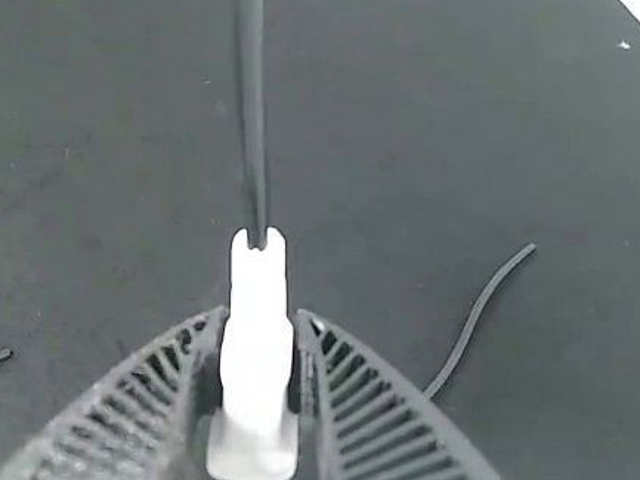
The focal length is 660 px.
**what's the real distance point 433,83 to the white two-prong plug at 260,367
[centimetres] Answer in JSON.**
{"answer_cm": 36.5}

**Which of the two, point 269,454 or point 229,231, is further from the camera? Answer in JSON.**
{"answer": "point 229,231"}

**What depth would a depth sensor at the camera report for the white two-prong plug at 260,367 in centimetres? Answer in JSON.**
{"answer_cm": 11.7}

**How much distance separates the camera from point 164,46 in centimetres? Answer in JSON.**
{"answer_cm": 44.2}

